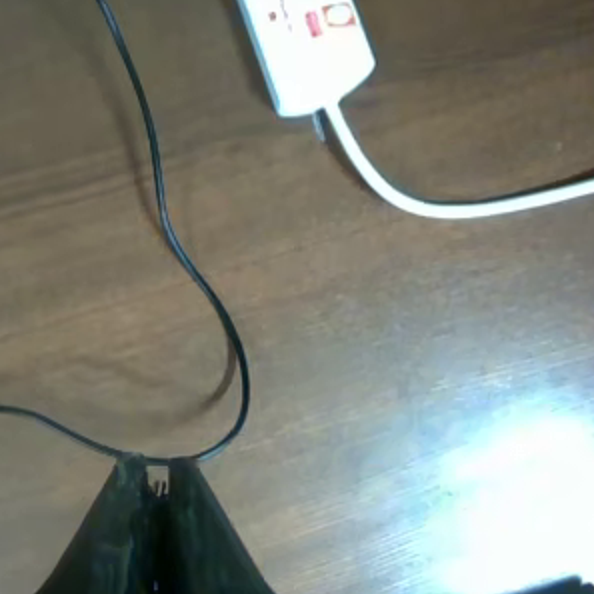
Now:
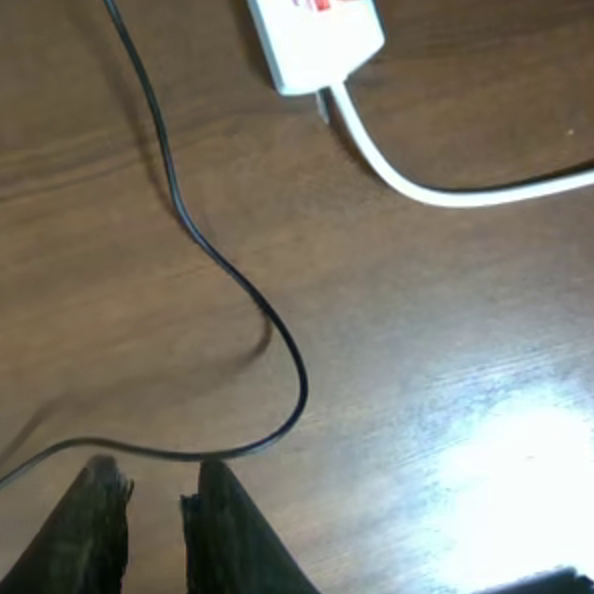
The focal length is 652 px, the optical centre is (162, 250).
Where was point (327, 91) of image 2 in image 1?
[322, 112]
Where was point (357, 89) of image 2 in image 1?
[350, 109]
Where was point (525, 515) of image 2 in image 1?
[527, 520]
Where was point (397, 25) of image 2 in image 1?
[387, 50]
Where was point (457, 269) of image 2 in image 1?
[451, 277]
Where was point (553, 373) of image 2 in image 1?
[549, 378]
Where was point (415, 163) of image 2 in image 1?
[408, 177]
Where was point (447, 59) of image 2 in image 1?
[436, 80]
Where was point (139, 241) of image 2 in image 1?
[146, 251]
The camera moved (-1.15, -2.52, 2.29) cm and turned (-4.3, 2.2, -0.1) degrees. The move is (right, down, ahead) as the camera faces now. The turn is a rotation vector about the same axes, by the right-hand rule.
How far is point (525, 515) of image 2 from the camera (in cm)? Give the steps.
Same point in image 1: (527, 520)
Lens distortion: small
Without the rotation = (527, 520) rotated by (4.3, -2.2, 0.1) degrees = (485, 460)
Parallax in y = 460 - 515 = -55 px
Pixels from centre = 460 - 250 = 210 px
Depth = (focal length * move down - pixels from centre * move ahead) / parallax = (652 * (-2.52) - 210 * 2.29) / (-55) = (-1643.04 - 480.9) / (-55) = -2123.94 / (-55) = 38.6 cm
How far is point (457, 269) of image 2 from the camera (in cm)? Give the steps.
Same point in image 1: (451, 277)
Lens distortion: small
Without the rotation = (451, 277) rotated by (4.3, -2.2, 0.1) degrees = (421, 228)
Parallax in y = 228 - 269 = -41 px
Pixels from centre = 228 - 250 = -22 px
Depth = (focal length * move down - pixels from centre * move ahead) / parallax = (652 * (-2.52) - (-22) * 2.29) / (-41) = (-1643.04 - (-50.38)) / (-41) = -1592.66 / (-41) = 38.8 cm
